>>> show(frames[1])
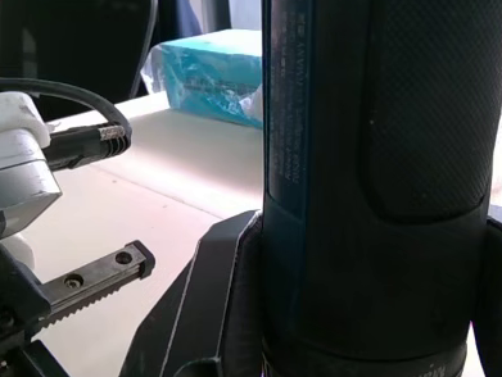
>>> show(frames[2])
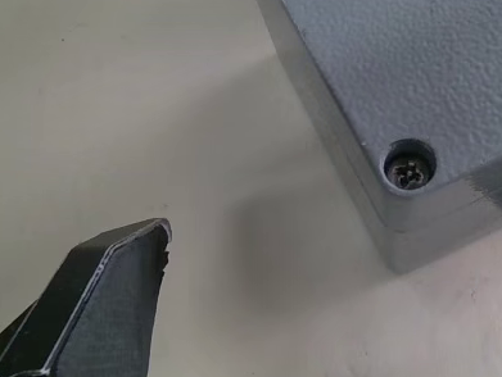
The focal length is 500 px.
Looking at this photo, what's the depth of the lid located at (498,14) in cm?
7.0

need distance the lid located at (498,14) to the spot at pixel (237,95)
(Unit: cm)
8.0

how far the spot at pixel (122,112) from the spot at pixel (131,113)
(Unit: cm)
0.3

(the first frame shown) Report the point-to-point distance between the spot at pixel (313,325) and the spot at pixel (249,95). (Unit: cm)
53.3

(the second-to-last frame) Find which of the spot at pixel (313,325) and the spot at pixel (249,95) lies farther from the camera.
spot at pixel (249,95)

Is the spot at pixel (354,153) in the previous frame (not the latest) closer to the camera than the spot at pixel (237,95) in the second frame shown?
Yes.

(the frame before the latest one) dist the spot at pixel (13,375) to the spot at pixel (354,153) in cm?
12.7

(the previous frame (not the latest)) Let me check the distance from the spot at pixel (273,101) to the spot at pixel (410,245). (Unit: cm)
2.8

